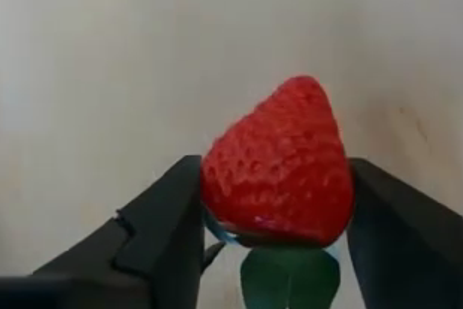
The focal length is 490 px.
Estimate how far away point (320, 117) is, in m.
0.094
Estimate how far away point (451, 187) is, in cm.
14.0
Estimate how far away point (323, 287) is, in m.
0.101
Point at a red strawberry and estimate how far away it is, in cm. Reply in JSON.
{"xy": [275, 169], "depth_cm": 8.6}
